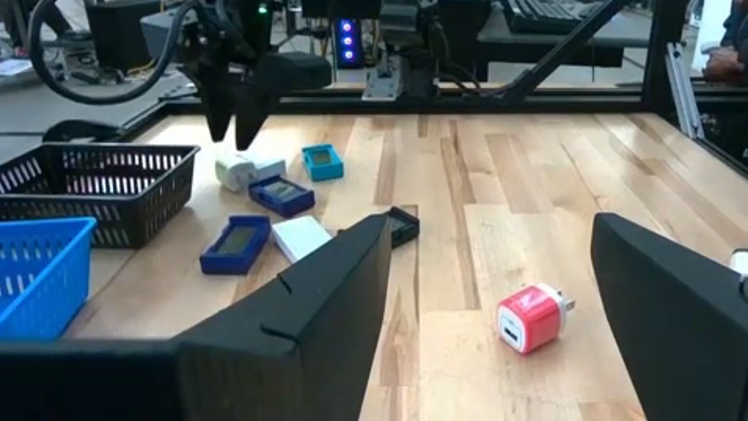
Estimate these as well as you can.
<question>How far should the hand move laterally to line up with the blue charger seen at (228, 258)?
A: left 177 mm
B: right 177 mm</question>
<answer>A</answer>
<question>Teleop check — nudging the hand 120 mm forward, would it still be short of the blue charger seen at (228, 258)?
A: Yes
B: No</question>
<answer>A</answer>
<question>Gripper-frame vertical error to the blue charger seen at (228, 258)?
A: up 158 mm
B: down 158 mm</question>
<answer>B</answer>
